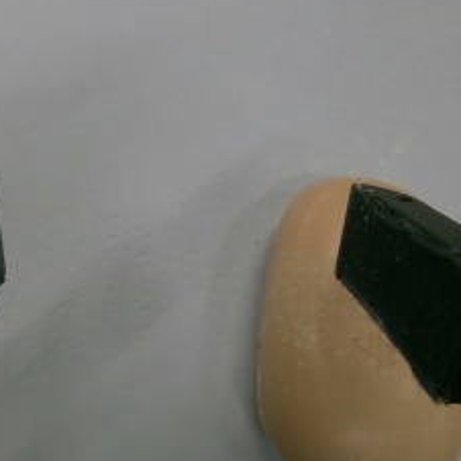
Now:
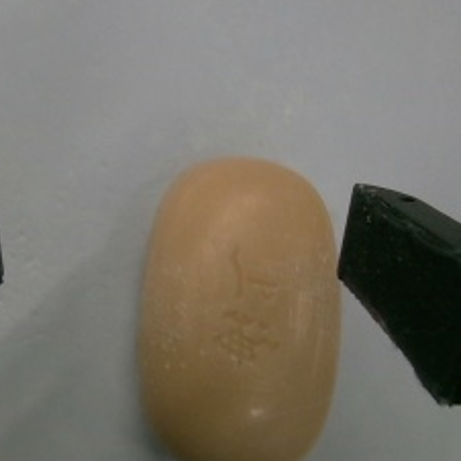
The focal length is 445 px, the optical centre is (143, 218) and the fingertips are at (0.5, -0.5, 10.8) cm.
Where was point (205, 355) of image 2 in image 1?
[342, 357]
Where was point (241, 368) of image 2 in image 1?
[381, 374]
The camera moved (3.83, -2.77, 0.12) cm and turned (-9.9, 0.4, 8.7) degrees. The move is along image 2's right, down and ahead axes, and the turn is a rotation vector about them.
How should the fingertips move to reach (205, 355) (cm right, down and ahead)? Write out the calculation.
Same point in image 1: (342, 357)
Lens distortion: small
Corrected for the turn = (342, 357) rotated by (9.9, -0.4, -8.7) degrees = (344, 246)
Disparity in x = 344 − 205 = 139 px
Pixels from centre = 344 − 143 = 201 px
Depth = (focal length × move right − pixels from centre × move ahead) / disparity = (445 × 3.83 − 201 × 0.12) / 139 = (1704.35 − 24.12) / 139 = 1680.23 / 139 = 12.1 cm
Right of the camera = (x − centre x) × depth / focal length = (205 − 143) × 12.1 / 445 = 1.7 cm
Down from the camera = (y − centre y) × depth / focal length = (355 − 218) × 12.1 / 445 = 3.7 cm
From the fingertips = (right, down, depth) − fingertips = (1.7, 3.7, 12.1) − (0.5, -0.5, 10.8) = (1.2, 4.2, 1.3) cm
Between the fingers? no
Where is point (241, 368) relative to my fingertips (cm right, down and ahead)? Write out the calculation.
Same point in image 1: (381, 374)
Lens distortion: small
Corrected for the turn = (381, 374) rotated by (9.9, -0.4, -8.7) degrees = (383, 256)
Disparity in x = 383 − 241 = 142 px
Pixels from centre = 383 − 143 = 240 px
Depth = (focal length × move right − pixels from centre × move ahead) / disparity = (445 × 3.83 − 240 × 0.12) / 142 = (1704.35 − 28.8) / 142 = 1675.55 / 142 = 11.8 cm
Right of the camera = (x − centre x) × depth / focal length = (241 − 143) × 11.8 / 445 = 2.6 cm
Down from the camera = (y − centre y) × depth / focal length = (368 − 218) × 11.8 / 445 = 4.0 cm
From the fingertips = (right, down, depth) − fingertips = (2.6, 4.0, 11.8) − (0.5, -0.5, 10.8) = (2.1, 4.5, 1.0) cm
Between the fingers? no
